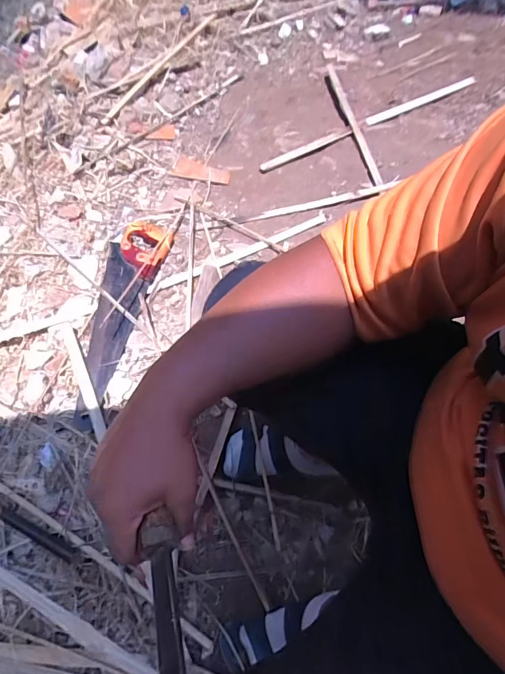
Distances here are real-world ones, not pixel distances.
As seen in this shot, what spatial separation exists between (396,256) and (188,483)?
0.248 meters

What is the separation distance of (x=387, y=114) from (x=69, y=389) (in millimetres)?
1130

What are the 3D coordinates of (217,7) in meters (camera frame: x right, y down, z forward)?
(-0.118, -1.102, 1.419)

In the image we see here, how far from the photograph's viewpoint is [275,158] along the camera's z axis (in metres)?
1.140

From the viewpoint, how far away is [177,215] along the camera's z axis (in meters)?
1.077

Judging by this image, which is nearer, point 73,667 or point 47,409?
point 73,667

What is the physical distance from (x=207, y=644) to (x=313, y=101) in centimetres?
137.2

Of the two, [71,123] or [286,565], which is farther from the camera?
[71,123]

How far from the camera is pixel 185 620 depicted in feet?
2.245

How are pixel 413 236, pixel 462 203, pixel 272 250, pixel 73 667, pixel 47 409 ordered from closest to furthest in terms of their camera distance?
pixel 462 203 → pixel 413 236 → pixel 73 667 → pixel 47 409 → pixel 272 250

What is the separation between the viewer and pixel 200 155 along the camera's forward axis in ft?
3.846

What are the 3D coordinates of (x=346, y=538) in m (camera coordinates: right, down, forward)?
(0.165, 0.352, 0.740)

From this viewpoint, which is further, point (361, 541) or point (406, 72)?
point (406, 72)

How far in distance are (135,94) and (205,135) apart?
0.258m

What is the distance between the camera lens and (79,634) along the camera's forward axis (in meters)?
0.674

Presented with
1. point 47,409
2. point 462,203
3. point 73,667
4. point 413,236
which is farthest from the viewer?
point 47,409

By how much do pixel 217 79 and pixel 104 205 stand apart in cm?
58.2

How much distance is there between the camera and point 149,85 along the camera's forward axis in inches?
50.65

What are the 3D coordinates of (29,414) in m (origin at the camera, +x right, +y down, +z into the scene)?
(-0.440, 0.154, 0.836)

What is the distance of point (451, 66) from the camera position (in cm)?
131.7

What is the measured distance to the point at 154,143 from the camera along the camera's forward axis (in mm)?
1176

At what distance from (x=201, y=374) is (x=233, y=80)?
50.45 inches

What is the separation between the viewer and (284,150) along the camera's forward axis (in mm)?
1155
